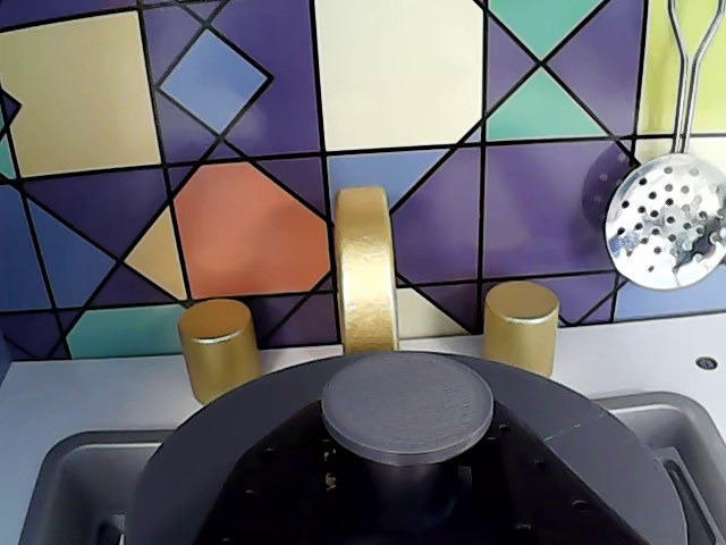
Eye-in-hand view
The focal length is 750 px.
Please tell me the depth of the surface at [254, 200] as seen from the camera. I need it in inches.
11.6 inches

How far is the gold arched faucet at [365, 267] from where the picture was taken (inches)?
8.5 inches

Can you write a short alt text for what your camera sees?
A dark round gripper part hovers over a toy-like kitchen sink with gold fittings and a colourful geometric tile backsplash.

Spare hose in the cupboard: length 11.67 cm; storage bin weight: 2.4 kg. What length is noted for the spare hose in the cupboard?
The spare hose is noted as 11.67 cm long.

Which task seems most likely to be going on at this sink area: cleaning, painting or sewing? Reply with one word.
Cleaning

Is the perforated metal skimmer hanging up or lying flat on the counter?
The skimmer is hanging up against the tiled wall.

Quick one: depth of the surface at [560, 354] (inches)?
12.1 inches

